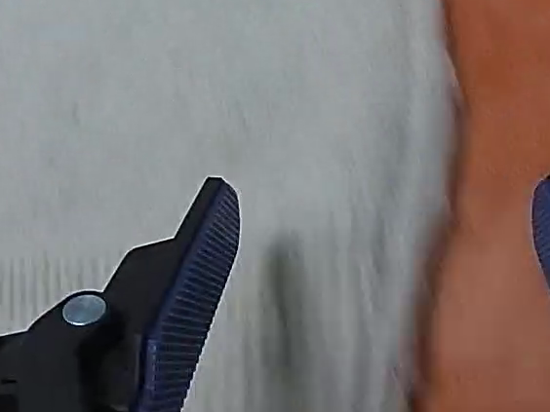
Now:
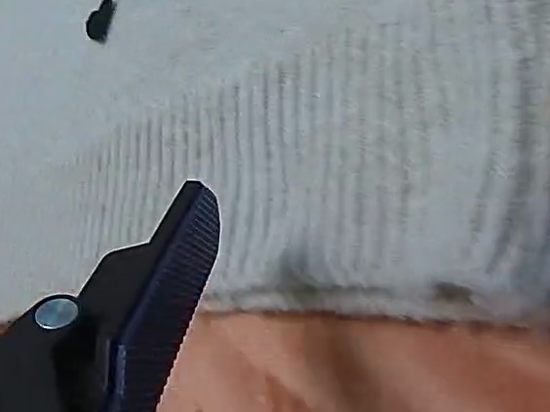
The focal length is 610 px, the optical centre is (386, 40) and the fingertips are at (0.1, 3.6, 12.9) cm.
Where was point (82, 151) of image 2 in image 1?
out of view
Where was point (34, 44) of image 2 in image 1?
out of view
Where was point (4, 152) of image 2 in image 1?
out of view
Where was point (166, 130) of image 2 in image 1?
[29, 283]
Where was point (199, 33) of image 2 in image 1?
[61, 190]
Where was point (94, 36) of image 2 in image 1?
out of view
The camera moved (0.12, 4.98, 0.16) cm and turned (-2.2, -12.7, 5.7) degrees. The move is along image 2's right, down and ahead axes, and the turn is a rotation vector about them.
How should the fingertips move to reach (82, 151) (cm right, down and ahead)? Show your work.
In image 1: out of view, so can't triangulate
Depth ≈ 20.5 cm
Right of the camera ≈ -11.4 cm
Down from the camera ≈ 4.1 cm
From the fingertips = (right, down, depth) - fingertips = (-11.4, 4.1, 20.5) - (0.1, 3.6, 12.9) = (-11.5, 0.5, 7.6) cm
If I closed now, would that point be between the fingertips? no
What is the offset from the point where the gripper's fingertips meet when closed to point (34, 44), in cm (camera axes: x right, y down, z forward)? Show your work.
In image 1: out of view, so can't triangulate
Depth ≈ 27.0 cm
Right of the camera ≈ -17.7 cm
Down from the camera ≈ 0.2 cm
From the fingertips = (right, down, depth) - fingertips = (-17.7, 0.2, 27.0) - (0.1, 3.6, 12.9) = (-17.8, -3.4, 14.1) cm
If I closed now, would that point be between the fingertips? no
